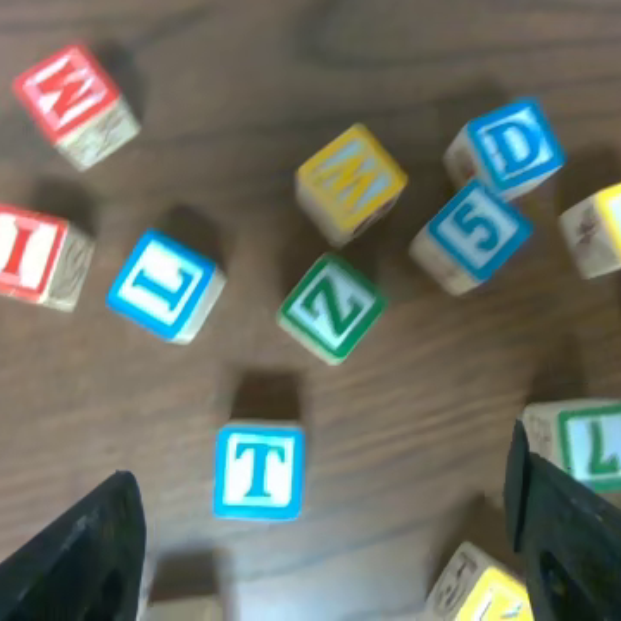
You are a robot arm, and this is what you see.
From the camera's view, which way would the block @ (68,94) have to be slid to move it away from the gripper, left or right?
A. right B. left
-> B
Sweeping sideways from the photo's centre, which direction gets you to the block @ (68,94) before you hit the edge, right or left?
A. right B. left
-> B
